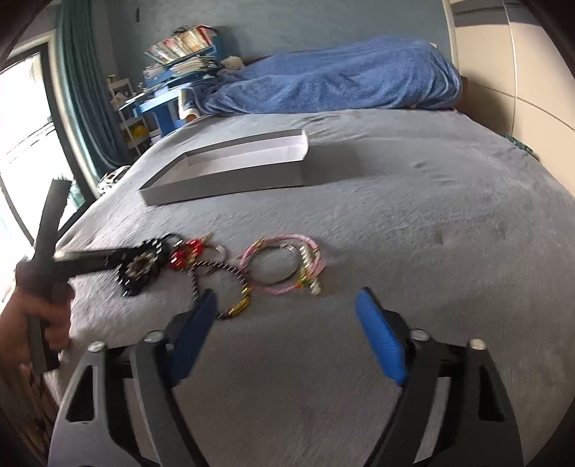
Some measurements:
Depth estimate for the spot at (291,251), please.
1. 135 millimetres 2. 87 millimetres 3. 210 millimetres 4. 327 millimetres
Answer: 3.
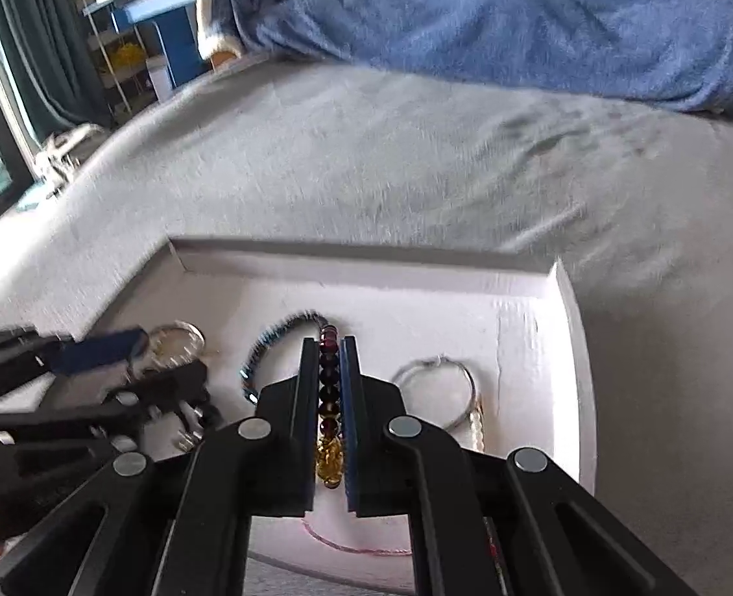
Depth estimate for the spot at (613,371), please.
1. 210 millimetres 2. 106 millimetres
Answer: 1.
